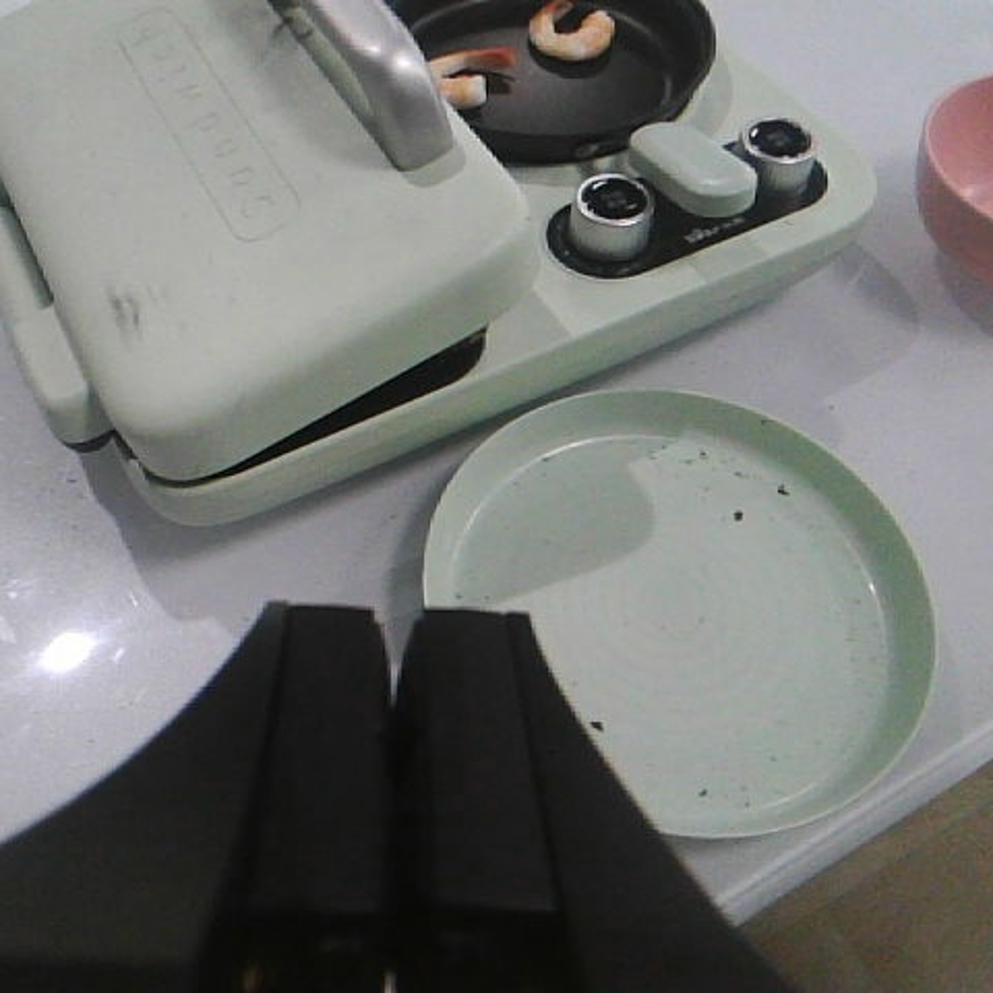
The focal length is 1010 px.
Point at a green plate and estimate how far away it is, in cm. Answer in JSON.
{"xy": [720, 590], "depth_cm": 39.2}
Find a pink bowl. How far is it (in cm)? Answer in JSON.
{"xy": [987, 164], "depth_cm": 49.7}
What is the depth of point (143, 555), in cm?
41.2
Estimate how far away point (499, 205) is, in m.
0.35
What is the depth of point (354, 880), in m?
0.07
